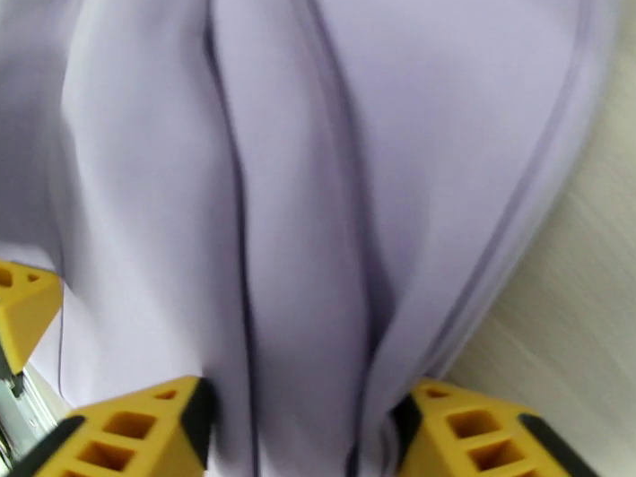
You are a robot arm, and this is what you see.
What's the spacing between the jaw tips and the lavender cloth located at (283, 160)? Tell me briefly. -> Something like 61 millimetres.
